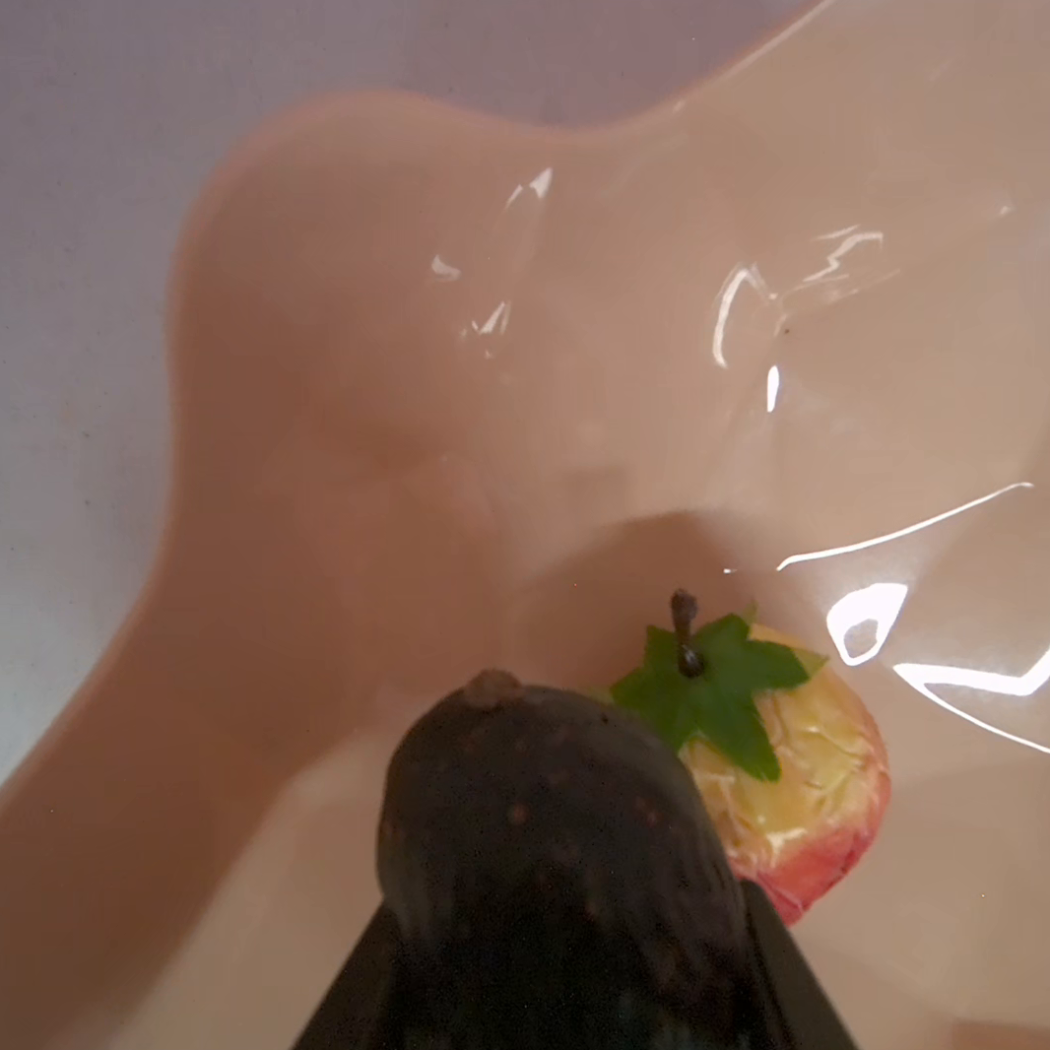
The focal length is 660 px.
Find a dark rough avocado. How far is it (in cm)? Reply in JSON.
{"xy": [561, 989], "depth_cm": 6.3}
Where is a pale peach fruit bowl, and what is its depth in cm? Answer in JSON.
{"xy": [765, 344], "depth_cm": 12.2}
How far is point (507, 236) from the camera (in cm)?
8.5
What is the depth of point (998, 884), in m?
0.164
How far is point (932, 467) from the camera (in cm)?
14.2
